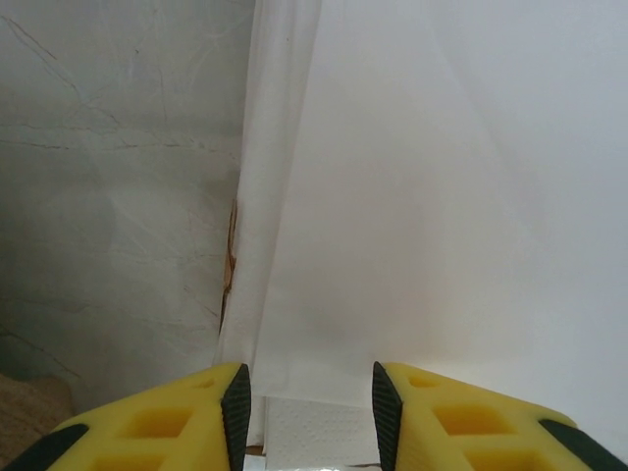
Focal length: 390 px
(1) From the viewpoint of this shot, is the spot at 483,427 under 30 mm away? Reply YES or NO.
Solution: NO
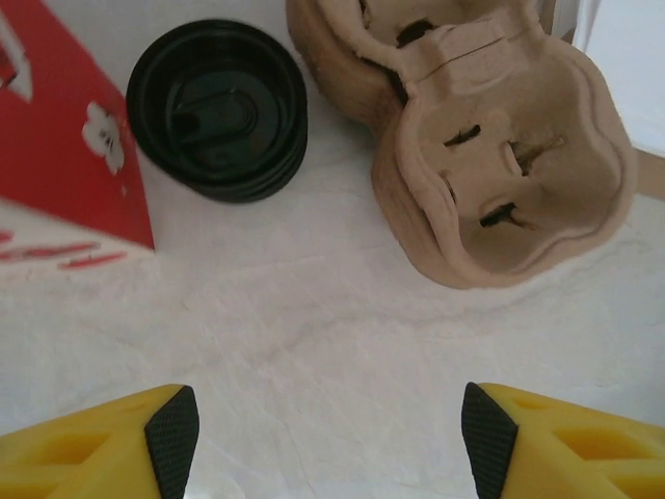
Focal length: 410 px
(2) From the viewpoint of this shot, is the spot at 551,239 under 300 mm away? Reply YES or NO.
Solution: YES
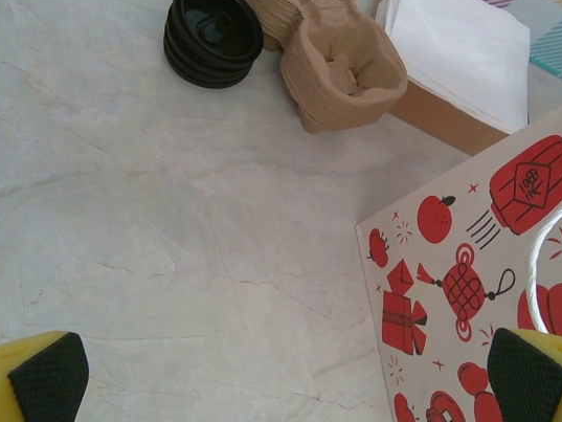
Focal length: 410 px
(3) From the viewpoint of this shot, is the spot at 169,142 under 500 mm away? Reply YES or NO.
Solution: YES
